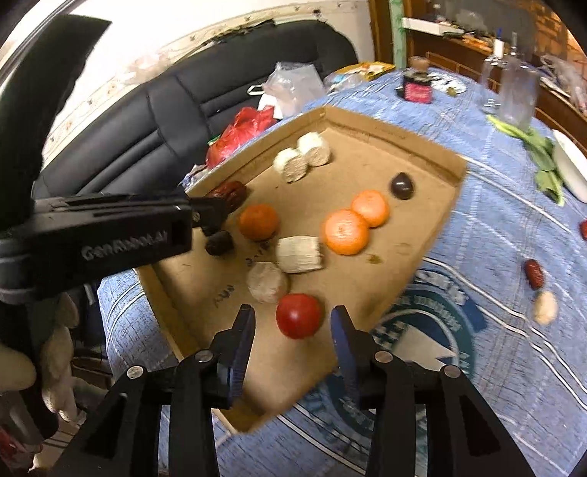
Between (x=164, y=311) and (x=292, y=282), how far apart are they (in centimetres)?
10.8

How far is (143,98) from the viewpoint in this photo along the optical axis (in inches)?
27.65

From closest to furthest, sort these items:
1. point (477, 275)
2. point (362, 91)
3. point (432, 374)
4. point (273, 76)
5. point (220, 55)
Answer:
1. point (432, 374)
2. point (477, 275)
3. point (362, 91)
4. point (273, 76)
5. point (220, 55)

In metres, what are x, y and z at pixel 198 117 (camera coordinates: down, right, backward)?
(-0.501, -0.388, -0.825)

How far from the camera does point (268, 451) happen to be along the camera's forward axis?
0.376 ft

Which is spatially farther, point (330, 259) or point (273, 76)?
point (273, 76)

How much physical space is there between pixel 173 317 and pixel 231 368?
0.13 metres

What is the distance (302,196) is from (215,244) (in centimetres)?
9.8

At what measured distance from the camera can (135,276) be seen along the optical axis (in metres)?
0.21

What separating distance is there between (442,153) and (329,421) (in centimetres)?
26.3

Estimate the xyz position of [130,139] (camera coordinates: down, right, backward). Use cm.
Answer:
(-41.7, -66.8, -74.3)

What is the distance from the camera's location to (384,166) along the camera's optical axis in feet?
0.80

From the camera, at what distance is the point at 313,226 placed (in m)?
0.21

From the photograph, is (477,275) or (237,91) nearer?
(477,275)

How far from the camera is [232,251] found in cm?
21.3

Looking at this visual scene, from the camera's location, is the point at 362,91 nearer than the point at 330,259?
No

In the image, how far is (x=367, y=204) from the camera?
187mm

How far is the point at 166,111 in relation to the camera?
76.2cm

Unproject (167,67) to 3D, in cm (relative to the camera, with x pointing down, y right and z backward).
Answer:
(-76.6, -54.8, -72.8)

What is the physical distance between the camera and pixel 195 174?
83.6 cm

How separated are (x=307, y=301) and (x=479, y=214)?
200 millimetres

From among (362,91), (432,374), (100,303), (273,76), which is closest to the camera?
(432,374)

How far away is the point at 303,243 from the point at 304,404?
11.8 centimetres
